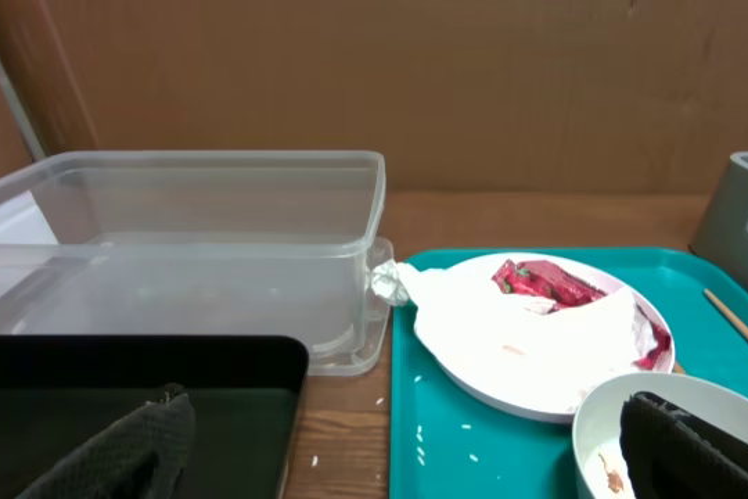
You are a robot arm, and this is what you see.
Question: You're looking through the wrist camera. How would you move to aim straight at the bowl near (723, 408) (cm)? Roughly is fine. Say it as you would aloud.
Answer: Seventeen centimetres to the right, eleven centimetres down

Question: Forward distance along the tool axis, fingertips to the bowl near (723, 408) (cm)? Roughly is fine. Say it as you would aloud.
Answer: Eleven centimetres

